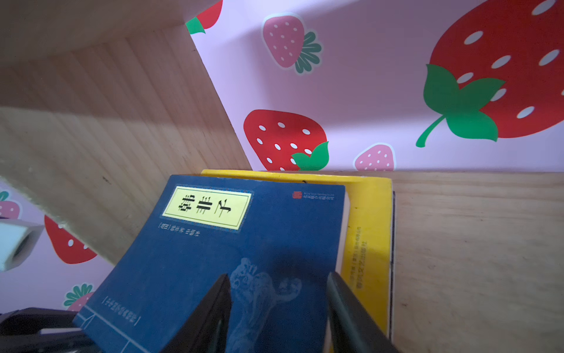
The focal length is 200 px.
The gripper's maximum opening is 0.7 inches. Is the yellow title label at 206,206 too wide to go between the fingers?
Yes.

The yellow title label is the destination. Which way should the yellow book at 367,271 be pushed: left or right?
left

Is the yellow title label at a smaller or larger distance from the camera than the yellow book at 367,271? Say closer or farther.
farther

